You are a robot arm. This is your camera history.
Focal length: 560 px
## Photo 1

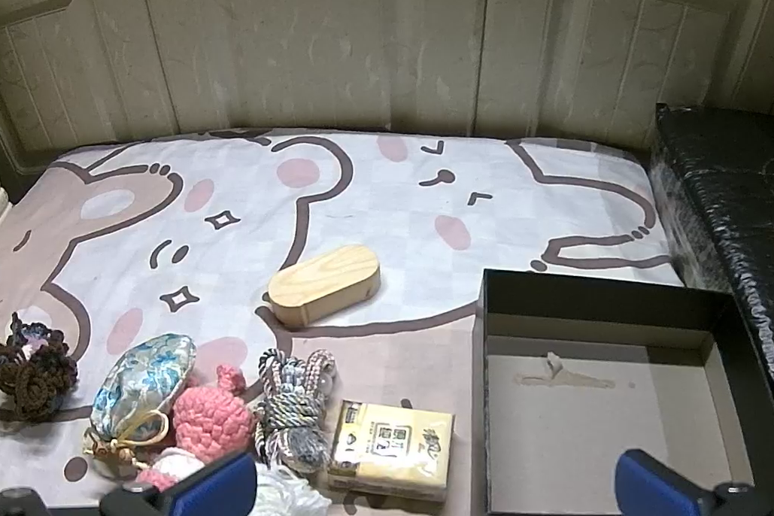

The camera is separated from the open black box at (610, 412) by 39.0 centimeters.
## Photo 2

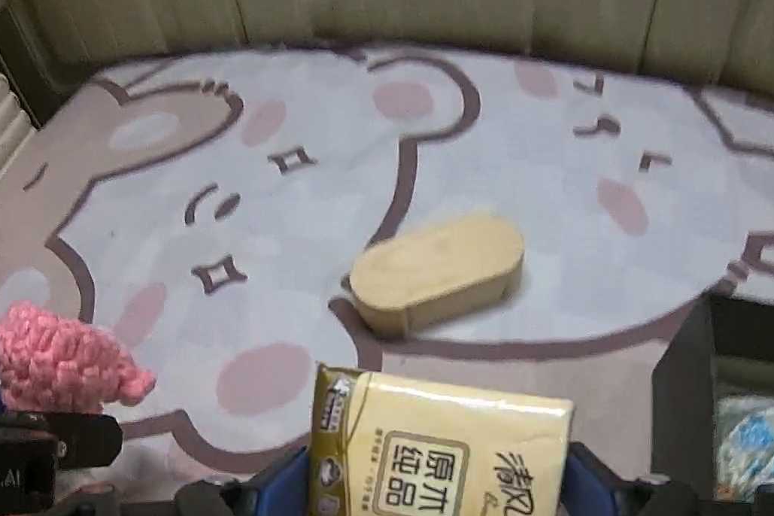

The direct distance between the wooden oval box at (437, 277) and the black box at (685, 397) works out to 12.9 centimeters.
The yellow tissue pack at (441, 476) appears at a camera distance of 11.9 centimeters.
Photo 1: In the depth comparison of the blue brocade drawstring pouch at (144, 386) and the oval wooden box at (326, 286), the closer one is the blue brocade drawstring pouch.
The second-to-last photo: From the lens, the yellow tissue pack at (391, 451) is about 33.9 centimeters away.
